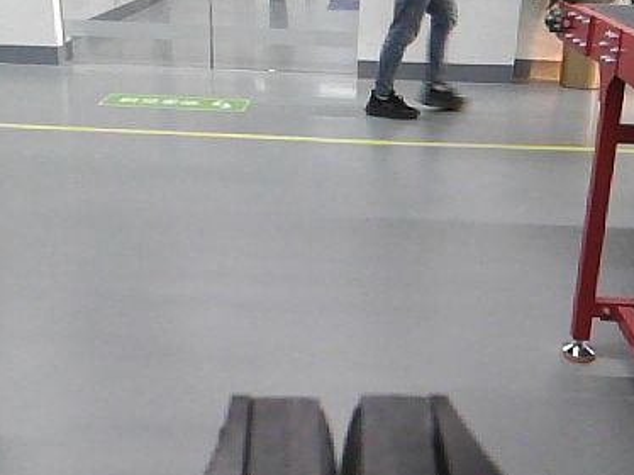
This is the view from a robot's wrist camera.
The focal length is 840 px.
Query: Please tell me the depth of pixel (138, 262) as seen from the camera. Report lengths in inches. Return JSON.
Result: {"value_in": 96.8}
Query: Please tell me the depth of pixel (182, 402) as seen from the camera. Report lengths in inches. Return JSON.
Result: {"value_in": 70.2}
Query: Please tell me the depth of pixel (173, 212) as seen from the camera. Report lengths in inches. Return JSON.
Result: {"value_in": 112.2}
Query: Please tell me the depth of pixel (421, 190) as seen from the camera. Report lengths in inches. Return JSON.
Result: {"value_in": 122.5}
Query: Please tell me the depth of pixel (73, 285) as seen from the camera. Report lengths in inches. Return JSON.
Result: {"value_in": 90.3}
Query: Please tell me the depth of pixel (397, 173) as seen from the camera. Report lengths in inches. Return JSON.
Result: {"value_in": 130.0}
